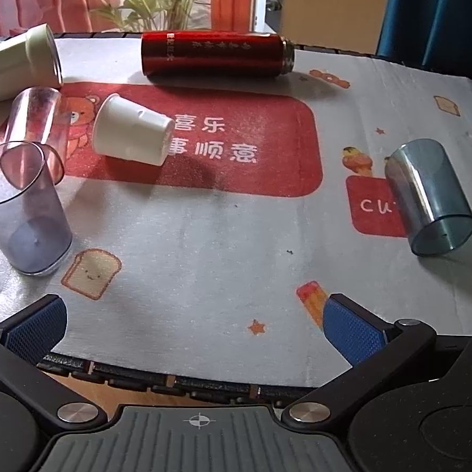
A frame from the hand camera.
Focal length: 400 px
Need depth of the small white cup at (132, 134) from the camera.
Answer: 36 centimeters
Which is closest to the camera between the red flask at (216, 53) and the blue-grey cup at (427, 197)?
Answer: the blue-grey cup
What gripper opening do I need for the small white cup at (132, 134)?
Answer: 7 centimeters
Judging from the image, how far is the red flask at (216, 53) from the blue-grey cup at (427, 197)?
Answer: 31 centimeters
